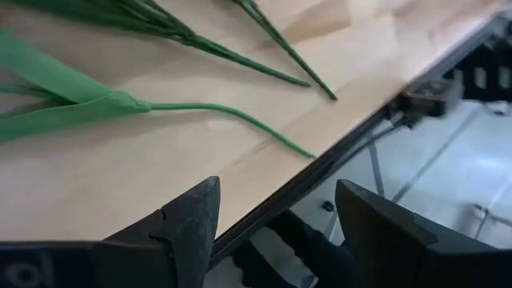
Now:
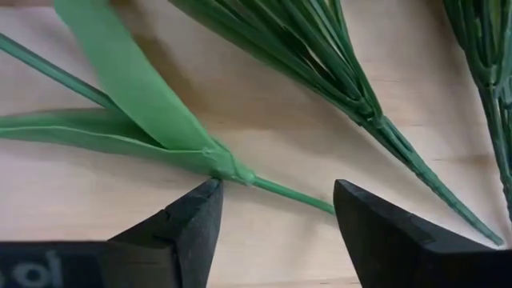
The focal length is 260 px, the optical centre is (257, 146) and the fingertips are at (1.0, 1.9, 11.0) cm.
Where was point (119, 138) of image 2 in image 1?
[45, 110]
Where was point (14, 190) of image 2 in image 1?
out of view
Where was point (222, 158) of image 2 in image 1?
[123, 97]
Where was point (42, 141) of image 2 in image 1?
out of view
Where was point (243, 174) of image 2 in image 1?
[142, 104]
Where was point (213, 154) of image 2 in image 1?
[115, 95]
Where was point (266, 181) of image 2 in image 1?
[157, 104]
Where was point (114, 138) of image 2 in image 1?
[41, 111]
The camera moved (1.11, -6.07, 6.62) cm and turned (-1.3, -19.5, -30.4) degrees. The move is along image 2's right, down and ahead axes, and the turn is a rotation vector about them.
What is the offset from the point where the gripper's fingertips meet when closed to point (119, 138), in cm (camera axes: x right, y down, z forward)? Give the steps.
Match in image 1: (45, 110)
Lens distortion: small
Corrected for the turn = (45, 110) rotated by (1.3, 19.5, 30.4) degrees = (198, 45)
Shift in y = 45 - 138 = -93 px
Pixels from centre = 45 - 146 = -101 px
Depth = (focal length * move down - pixels from centre * move ahead) / shift = (260 * (-6.07) - (-101) * 6.62) / (-93) = (-1578.2 - (-668.62)) / (-93) = -909.58 / (-93) = 9.8 cm
Right of the camera = (x - centre x) * depth / focal length = (119 - 257) * 9.8 / 260 = -5.2 cm
Down from the camera = (y - centre y) * depth / focal length = (138 - 146) * 9.8 / 260 = -0.3 cm
Offset = (right, down, depth) - fingertips = (-5.2, -0.3, 9.8) - (1.0, 1.9, 11.0) = (-6.2, -2.2, -1.2) cm
Between the fingers? no
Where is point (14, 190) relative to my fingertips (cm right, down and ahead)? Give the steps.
Match in image 1: out of view, so can't triangulate
Depth ≈ 10.7 cm
Right of the camera = (x - centre x) * depth / focal length = (14 - 257) * 10.7 / 260 = -10.0 cm
Down from the camera = (y - centre y) * depth / focal length = (190 - 146) * 10.7 / 260 = 1.8 cm
Offset = (right, down, depth) - fingertips = (-10.0, 1.8, 10.7) - (1.0, 1.9, 11.0) = (-11.0, -0.1, -0.3) cm
Between the fingers? no
